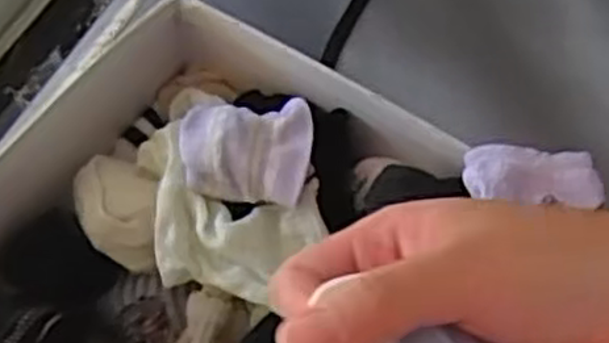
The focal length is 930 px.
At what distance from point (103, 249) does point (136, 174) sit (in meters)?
0.043

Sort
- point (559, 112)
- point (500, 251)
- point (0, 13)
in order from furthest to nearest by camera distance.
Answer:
point (0, 13), point (559, 112), point (500, 251)

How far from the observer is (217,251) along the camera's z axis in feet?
1.484

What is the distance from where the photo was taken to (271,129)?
1.501 feet

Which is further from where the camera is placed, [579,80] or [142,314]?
[579,80]

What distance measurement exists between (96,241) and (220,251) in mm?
67

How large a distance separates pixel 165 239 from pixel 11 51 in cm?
79.5

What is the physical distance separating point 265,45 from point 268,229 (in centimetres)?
10.2

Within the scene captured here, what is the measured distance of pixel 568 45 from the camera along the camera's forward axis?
630mm

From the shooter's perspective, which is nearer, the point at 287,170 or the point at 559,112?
the point at 287,170

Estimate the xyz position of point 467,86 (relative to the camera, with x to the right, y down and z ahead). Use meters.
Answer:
(0.108, -0.057, 0.616)

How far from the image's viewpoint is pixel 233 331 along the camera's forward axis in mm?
480

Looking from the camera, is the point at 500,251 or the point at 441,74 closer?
the point at 500,251

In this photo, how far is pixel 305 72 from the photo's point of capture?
1.624 ft

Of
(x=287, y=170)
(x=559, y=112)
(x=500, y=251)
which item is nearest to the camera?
(x=500, y=251)

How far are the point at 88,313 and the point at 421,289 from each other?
28.9cm

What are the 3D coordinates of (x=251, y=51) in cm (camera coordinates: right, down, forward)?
(-2.8, -6.4, 50.2)

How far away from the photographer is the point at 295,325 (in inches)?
9.86

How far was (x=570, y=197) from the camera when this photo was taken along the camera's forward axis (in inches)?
16.80

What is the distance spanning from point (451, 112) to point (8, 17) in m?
0.797

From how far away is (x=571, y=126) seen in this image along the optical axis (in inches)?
23.46

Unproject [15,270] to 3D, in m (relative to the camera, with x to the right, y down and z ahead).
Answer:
(-0.150, 0.051, 0.480)

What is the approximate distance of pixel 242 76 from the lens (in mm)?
521
